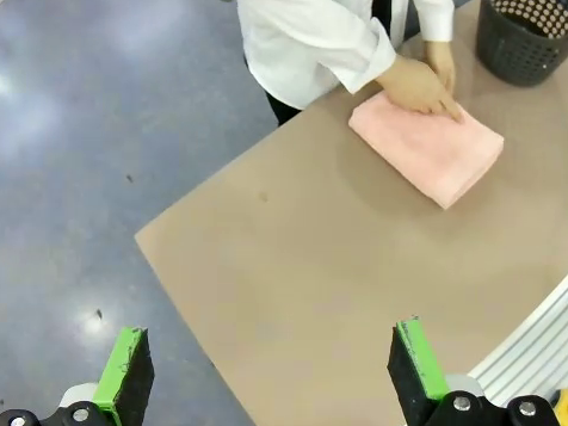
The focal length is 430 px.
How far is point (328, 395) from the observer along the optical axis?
71.1cm

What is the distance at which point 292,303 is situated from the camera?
766mm

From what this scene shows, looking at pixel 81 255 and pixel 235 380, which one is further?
pixel 81 255

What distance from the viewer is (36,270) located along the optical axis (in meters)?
1.793

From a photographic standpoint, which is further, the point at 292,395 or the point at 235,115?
the point at 235,115

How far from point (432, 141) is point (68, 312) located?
1.658m

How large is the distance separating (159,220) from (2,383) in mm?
1574

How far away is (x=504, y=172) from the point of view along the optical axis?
31.11 inches

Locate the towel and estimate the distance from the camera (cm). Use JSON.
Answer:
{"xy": [426, 140], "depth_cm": 76.3}

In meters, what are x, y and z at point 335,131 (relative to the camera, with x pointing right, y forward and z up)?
(0.104, 0.855, 0.163)

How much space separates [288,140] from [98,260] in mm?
1280

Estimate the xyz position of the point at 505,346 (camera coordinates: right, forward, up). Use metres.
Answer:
(0.478, 0.820, -0.287)

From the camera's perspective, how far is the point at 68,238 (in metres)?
1.825

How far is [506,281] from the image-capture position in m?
0.730

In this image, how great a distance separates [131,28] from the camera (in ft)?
7.121

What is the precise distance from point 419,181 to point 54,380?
5.678ft

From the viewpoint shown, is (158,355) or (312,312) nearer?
(312,312)

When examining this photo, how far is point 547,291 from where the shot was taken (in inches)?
28.06
